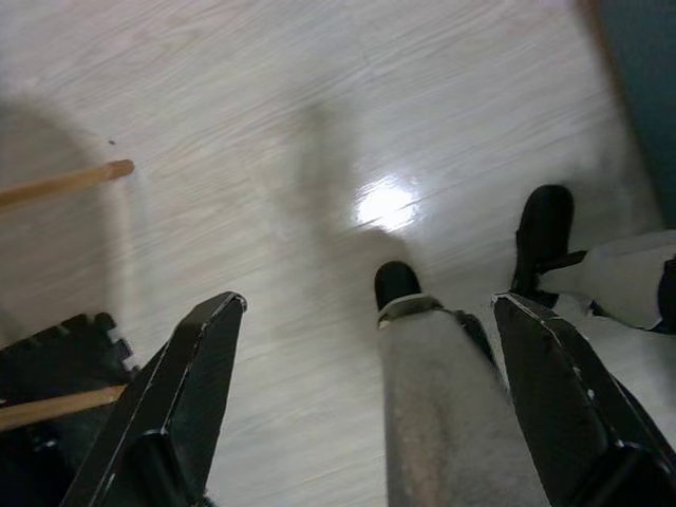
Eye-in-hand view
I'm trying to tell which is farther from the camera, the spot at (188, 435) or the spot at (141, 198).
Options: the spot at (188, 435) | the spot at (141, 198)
the spot at (141, 198)
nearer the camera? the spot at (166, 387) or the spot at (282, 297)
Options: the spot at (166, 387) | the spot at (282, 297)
the spot at (166, 387)
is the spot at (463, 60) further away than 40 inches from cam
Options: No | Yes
No
